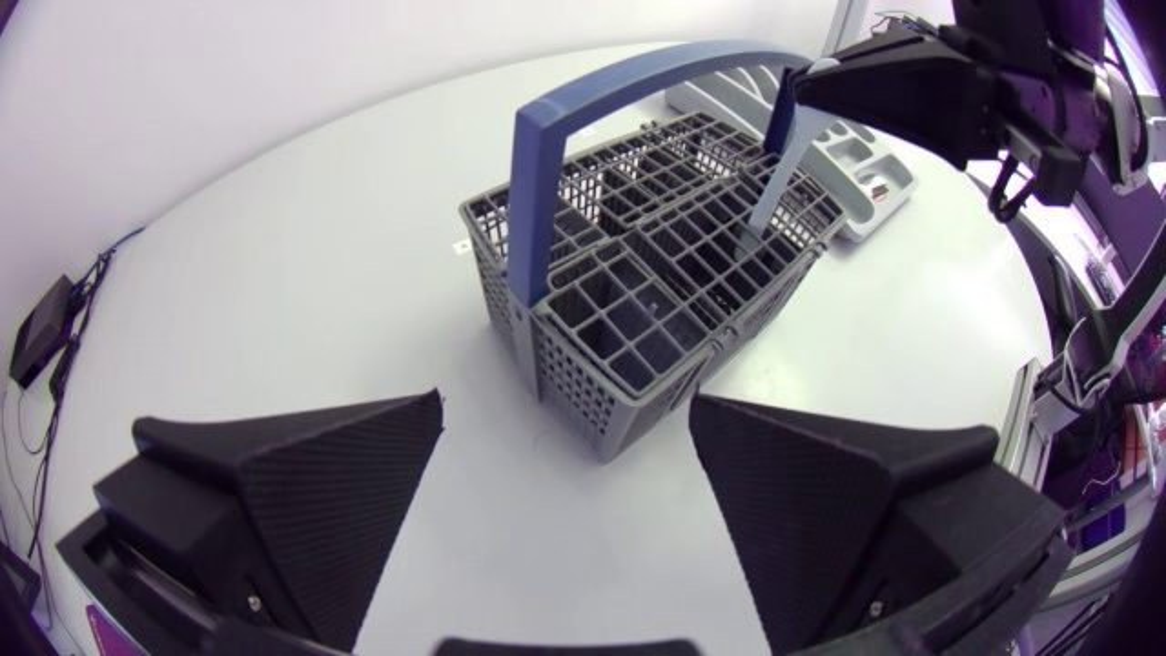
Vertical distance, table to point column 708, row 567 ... 0.0 inches
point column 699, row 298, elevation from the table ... 4.6 inches
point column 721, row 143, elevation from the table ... 4.9 inches
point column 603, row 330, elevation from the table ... 4.4 inches
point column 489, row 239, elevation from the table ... 4.6 inches
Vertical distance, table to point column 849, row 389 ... 0.0 inches
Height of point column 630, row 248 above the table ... 4.6 inches
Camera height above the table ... 10.7 inches
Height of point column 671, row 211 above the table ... 4.8 inches
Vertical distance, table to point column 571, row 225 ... 4.6 inches
